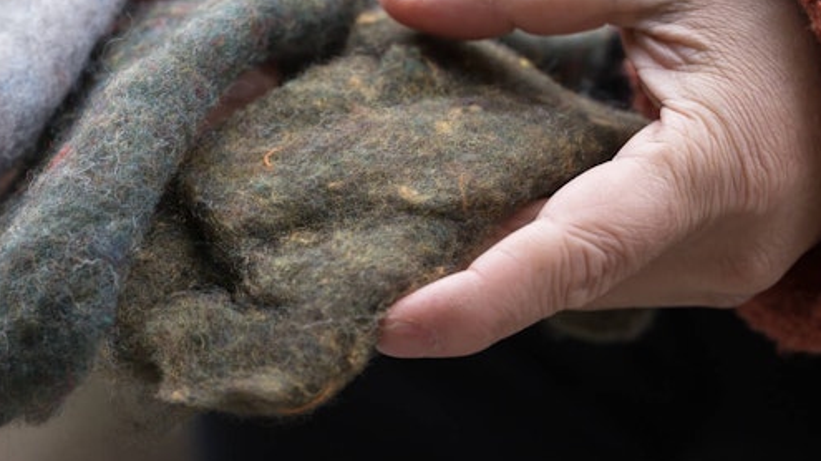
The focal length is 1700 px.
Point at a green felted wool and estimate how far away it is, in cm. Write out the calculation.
Location: (342, 219)
Edges: (108, 373), (551, 80)
Size in the image = √((551 - 108)² + (373 - 80)²) = 531 px
Actual size ≈ 11.8 cm
Distance from the camera = focal length · actual size / size in the image = 1700 · 11.8 / 531 = 37.8 cm
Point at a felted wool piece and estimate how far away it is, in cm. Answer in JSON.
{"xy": [244, 206], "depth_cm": 37.5}
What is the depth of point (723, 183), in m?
0.372
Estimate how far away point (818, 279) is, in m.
0.405
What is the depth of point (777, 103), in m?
0.375
